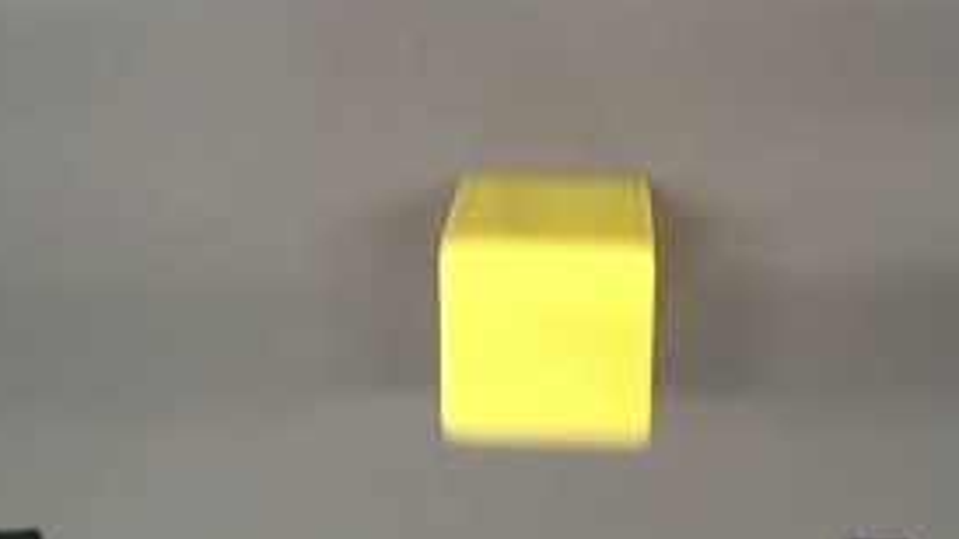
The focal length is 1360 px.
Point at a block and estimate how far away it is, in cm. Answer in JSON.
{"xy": [547, 313], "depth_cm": 31.0}
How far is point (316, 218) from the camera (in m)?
0.36
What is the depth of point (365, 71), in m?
0.35
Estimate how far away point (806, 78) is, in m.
0.34
